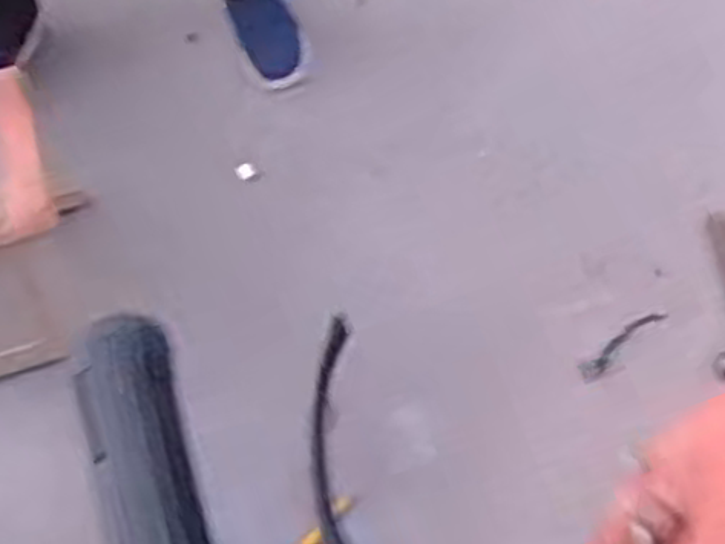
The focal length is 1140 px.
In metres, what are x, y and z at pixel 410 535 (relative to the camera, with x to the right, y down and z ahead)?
(0.056, 0.308, 1.344)

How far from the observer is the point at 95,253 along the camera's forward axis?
1.537 meters

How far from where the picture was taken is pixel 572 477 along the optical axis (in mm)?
1371

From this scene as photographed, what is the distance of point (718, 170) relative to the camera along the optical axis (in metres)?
1.609

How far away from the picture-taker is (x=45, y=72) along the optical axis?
1496 mm

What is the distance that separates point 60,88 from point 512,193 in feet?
2.062

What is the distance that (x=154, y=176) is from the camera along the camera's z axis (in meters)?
1.561

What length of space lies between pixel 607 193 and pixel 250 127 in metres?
0.515

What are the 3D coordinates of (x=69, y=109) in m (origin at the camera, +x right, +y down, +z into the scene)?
(-0.378, -0.211, 1.501)

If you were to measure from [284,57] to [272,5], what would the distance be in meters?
0.075

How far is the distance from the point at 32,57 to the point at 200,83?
0.221m

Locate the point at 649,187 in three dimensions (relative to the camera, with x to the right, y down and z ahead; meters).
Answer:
(0.409, -0.120, 1.607)

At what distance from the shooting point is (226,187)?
5.249 feet

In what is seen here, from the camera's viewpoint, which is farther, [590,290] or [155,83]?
[155,83]

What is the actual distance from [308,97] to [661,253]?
1.828 feet

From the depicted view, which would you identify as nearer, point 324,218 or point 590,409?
point 590,409

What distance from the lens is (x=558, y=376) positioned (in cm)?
139.3

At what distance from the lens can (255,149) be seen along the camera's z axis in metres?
1.630

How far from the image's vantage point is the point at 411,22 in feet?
5.524

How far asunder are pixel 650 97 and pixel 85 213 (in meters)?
0.824
